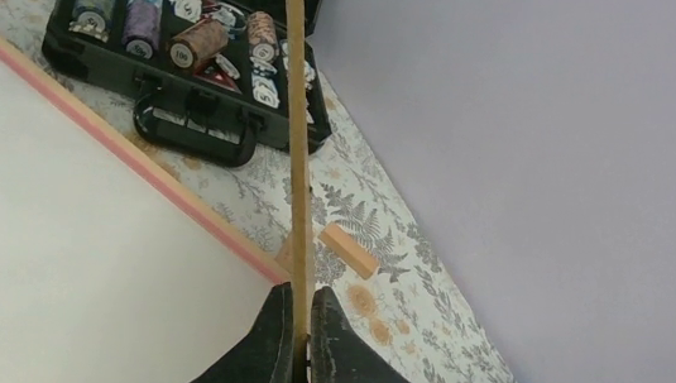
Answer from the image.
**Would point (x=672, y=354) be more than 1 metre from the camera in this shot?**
no

